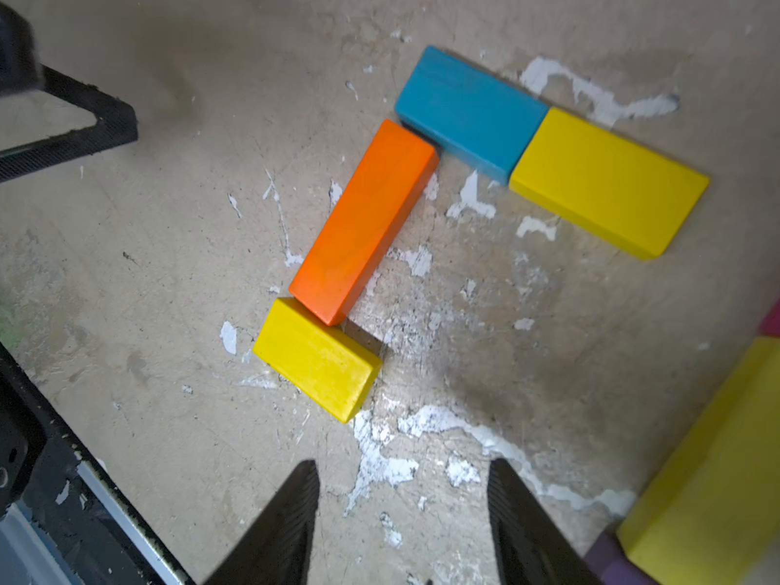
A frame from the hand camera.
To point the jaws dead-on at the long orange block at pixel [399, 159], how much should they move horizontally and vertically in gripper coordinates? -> 0.1 cm to the left, 7.1 cm up
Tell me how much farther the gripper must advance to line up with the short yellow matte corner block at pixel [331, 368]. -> 5.9 cm
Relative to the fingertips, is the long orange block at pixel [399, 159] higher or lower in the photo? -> higher
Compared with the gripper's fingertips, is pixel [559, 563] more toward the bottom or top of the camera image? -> bottom
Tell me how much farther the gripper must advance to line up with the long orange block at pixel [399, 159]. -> 9.3 cm
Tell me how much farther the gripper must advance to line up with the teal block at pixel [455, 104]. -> 9.6 cm
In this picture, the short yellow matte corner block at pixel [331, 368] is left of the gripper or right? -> left
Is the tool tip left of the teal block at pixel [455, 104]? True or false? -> true
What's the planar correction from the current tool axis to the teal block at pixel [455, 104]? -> 2.3 cm to the right, 9.1 cm up
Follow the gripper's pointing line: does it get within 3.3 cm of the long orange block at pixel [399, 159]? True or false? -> false
